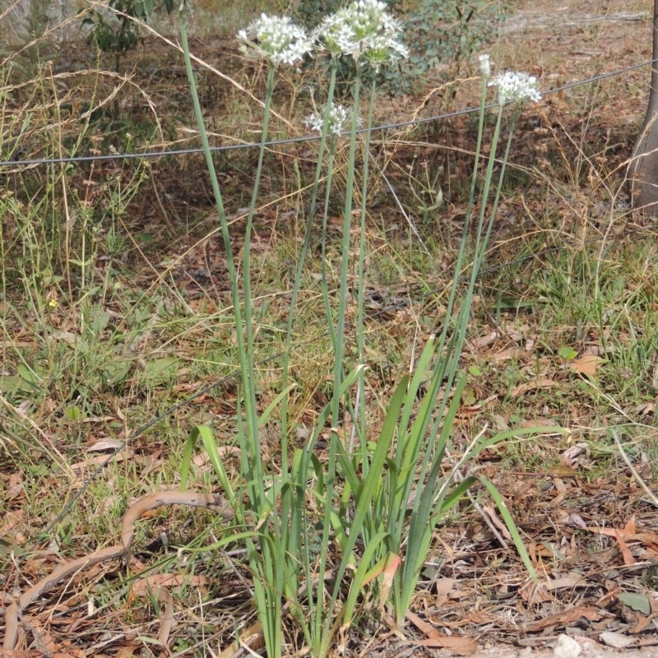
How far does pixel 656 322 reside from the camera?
3215 millimetres

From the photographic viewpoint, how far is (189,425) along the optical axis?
290 centimetres

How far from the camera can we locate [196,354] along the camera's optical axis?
3289 mm

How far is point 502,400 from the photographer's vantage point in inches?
119

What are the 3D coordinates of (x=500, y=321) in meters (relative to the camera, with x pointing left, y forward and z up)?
(-0.76, 3.51, 0.03)

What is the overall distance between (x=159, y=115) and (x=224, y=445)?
152 inches

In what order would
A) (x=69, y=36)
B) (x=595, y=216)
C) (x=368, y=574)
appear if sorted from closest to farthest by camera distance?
1. (x=368, y=574)
2. (x=595, y=216)
3. (x=69, y=36)

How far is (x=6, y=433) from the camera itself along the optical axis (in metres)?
2.69

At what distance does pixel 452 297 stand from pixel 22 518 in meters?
1.52

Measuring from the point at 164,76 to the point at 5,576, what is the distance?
243 inches

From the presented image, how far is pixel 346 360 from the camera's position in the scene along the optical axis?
122 inches

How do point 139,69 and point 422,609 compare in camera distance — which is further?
point 139,69

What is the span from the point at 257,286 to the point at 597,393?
5.12 ft

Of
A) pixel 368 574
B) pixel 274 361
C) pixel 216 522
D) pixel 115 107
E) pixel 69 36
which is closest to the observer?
pixel 368 574

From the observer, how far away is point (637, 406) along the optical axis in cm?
280

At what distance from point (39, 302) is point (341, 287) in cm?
184

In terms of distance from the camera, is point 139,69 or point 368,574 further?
point 139,69

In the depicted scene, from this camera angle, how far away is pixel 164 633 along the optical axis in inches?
75.0

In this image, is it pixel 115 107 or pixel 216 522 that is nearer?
pixel 216 522

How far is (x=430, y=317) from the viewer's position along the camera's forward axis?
3486 mm

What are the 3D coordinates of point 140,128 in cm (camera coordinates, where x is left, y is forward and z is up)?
(138, 585, 147)

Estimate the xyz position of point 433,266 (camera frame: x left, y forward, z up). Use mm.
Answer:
(-492, 3768, 293)

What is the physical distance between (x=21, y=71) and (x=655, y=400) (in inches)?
192
